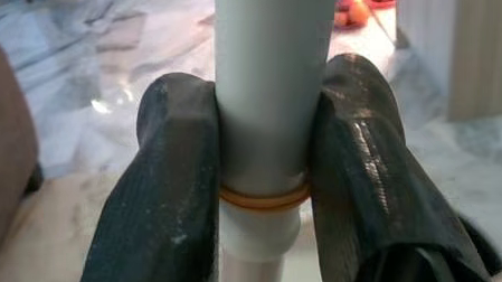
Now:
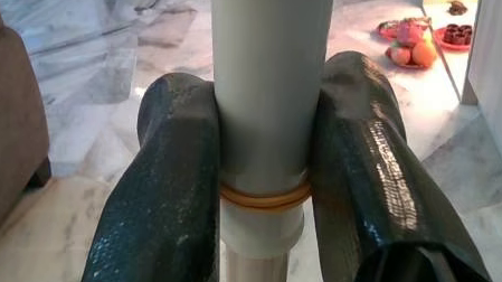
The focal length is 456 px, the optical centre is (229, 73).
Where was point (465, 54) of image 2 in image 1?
[392, 8]
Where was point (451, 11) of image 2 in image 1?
out of view
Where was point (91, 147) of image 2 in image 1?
[76, 147]
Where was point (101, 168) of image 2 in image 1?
[91, 161]
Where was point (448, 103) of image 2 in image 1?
[386, 50]
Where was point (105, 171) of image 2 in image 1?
[96, 163]
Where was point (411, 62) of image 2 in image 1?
[349, 22]
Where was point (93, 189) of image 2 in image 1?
[89, 181]
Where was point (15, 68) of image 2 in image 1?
[2, 74]
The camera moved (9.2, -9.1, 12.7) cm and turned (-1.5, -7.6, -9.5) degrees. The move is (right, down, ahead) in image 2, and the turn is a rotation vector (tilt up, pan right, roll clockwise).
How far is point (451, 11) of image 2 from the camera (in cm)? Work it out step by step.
In image 1: out of view, so can't triangulate
Depth ≈ 163.3 cm
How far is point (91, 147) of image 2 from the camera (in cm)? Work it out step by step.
In image 1: (76, 147)
Lens distortion: small
With the camera's turn undone = (76, 147) rotated by (1.5, 7.6, 9.5) degrees = (132, 112)
Shift in x = 132 - 91 = 41 px
Pixels from centre = 132 - 229 = -97 px
Depth = (focal length · move right - pixels from centre · move ahead) / shift = (456 · 9.2 - (-97) · 12.7) / 41 = (4195.2 - (-1231.9)) / 41 = 5427.1 / 41 = 132.4 cm
